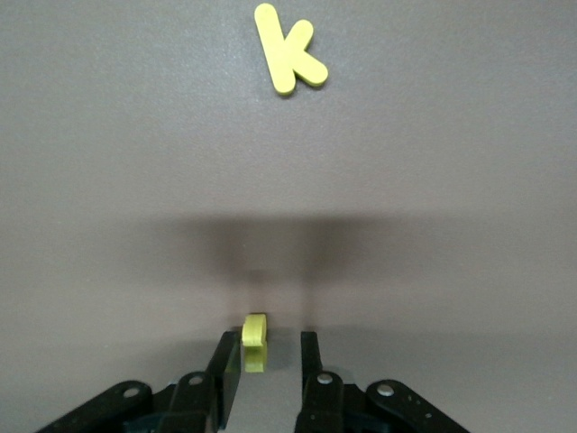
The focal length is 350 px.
How wide must the gripper open to fit around the small yellow letter?
Approximately 1.1 cm
Please, the length of the small yellow letter?
Approximately 2.5 cm
